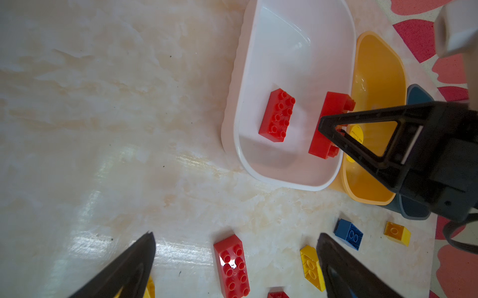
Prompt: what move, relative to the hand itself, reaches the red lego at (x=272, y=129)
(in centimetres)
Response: right by 5.3, up by 0.4, forward by 15.1

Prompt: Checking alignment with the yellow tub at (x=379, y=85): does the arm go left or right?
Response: right

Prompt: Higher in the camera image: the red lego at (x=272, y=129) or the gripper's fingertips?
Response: The red lego at (x=272, y=129)

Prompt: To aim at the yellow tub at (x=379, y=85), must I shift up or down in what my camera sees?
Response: up

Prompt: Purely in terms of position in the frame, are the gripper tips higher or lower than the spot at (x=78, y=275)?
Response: Higher

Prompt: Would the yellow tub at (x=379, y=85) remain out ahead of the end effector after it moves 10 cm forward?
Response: Yes

